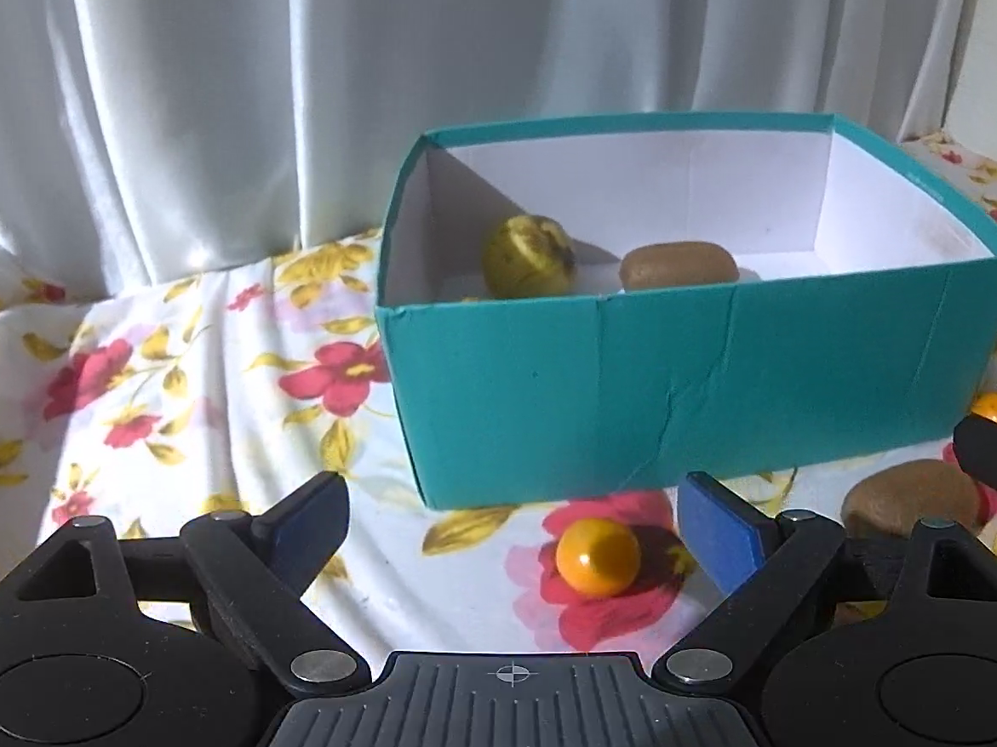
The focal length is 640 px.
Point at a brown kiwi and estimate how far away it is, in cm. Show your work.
Position in the image: (677, 266)
Opposite edges: (619, 269), (734, 260)
Size in pixels = √((734 − 619)² + (269 − 260)²) = 115 px
Real size ≈ 7.1 cm
Distance = focal length × real size / size in pixels = 640 × 7.1 / 115 = 39.5 cm
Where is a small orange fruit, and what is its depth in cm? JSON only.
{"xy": [598, 555], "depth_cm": 21.9}
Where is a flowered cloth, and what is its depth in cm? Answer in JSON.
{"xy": [151, 379], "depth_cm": 36.7}
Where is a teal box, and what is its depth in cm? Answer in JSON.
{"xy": [679, 396], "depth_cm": 23.8}
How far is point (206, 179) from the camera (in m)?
0.43
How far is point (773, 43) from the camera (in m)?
0.51
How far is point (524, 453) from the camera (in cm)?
25.2
